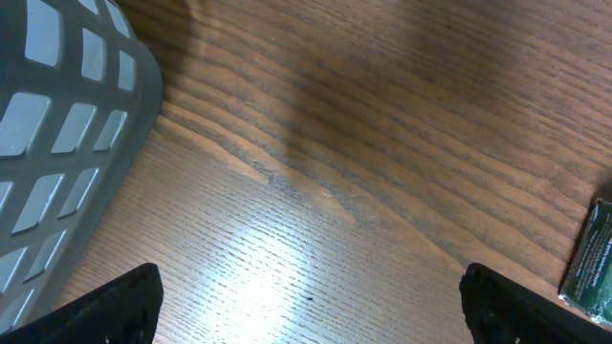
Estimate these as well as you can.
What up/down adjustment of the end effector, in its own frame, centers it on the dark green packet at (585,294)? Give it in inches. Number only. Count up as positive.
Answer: -2.5
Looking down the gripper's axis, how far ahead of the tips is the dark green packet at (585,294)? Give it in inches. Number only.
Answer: 2.1
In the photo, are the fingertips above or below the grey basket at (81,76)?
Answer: below
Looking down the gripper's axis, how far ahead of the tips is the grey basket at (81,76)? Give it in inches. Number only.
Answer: 2.1
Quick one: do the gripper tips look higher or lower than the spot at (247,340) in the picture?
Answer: higher
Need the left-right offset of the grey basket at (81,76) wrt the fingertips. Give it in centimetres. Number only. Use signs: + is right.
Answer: -8.8
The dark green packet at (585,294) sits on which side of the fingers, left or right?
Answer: right
